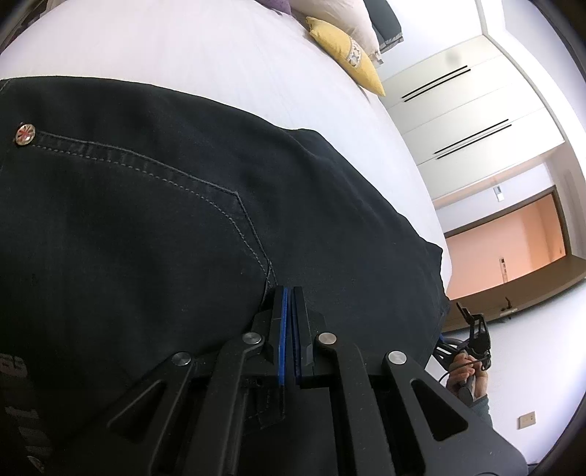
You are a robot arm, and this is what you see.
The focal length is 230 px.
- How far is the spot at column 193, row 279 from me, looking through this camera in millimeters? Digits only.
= 100
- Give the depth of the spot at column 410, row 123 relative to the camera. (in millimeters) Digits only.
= 2237
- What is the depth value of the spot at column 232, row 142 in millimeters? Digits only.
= 134
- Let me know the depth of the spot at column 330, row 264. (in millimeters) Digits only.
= 161
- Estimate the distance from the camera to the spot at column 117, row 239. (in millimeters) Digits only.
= 81
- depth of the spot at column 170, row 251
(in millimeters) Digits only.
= 96
